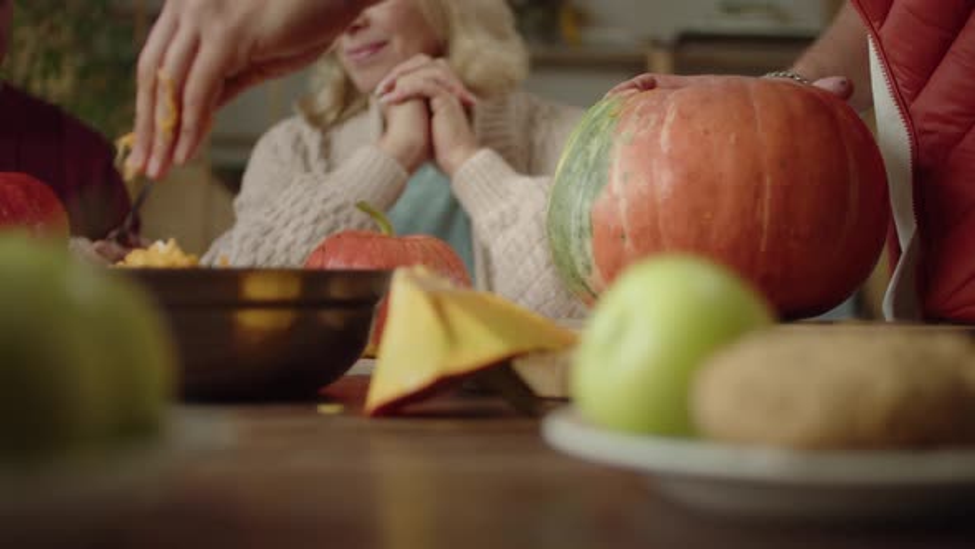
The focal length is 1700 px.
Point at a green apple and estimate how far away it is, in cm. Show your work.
Pixel: (658, 341)
Opposite edges: (587, 419), (726, 268)
Size in the image = √((726 − 587)² + (419 − 268)²) = 205 px
Physical size ≈ 8.2 cm
Depth = focal length × physical size ÷ size in the image = 1700 × 8.2 ÷ 205 = 68.0 cm
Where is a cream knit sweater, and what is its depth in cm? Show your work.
Pixel: (359, 169)
Opposite edges: (240, 192), (547, 195)
Size in the image = √((547 − 240)² + (195 − 192)²) = 307 px
Physical size ≈ 37.2 cm
Depth = focal length × physical size ÷ size in the image = 1700 × 37.2 ÷ 307 = 206.0 cm
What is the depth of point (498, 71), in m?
2.403
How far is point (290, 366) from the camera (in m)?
0.896
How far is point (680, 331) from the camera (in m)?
0.675
